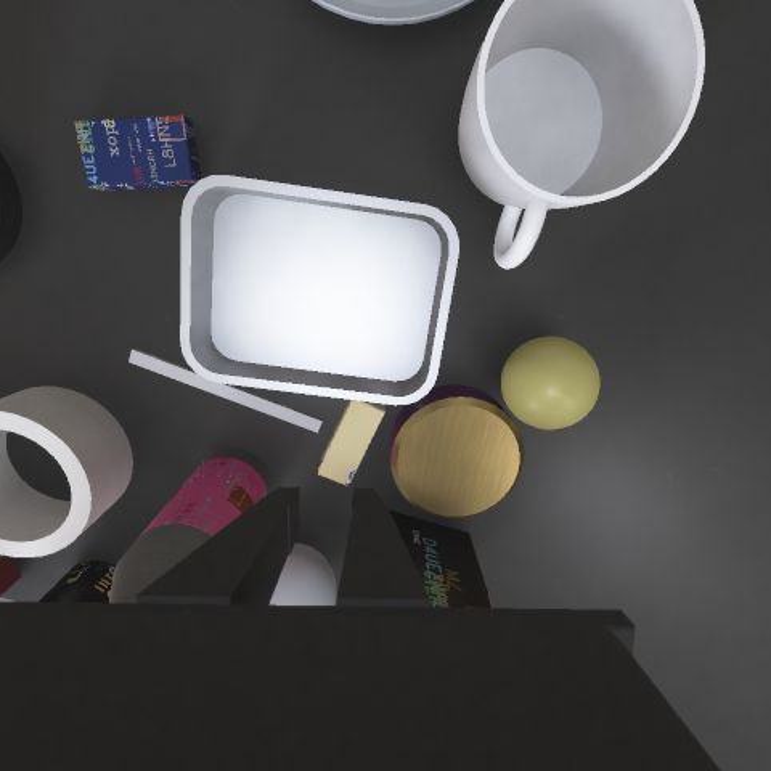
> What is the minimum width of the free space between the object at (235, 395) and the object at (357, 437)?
Around 1.0 cm
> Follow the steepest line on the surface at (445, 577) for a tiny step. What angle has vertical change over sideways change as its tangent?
Around 90 degrees
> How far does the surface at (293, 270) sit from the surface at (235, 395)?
Around 9.3 cm
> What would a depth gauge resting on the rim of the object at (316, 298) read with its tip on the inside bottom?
Around 3.3 cm
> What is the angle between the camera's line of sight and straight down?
Around 16 degrees
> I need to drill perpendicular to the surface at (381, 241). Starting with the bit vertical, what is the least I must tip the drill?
Around 0 degrees
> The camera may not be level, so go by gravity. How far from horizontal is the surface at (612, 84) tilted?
Around 84 degrees
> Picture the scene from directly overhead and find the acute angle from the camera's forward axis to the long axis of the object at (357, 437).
Around 27 degrees
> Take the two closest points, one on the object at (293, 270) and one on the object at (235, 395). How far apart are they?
Around 1.3 cm
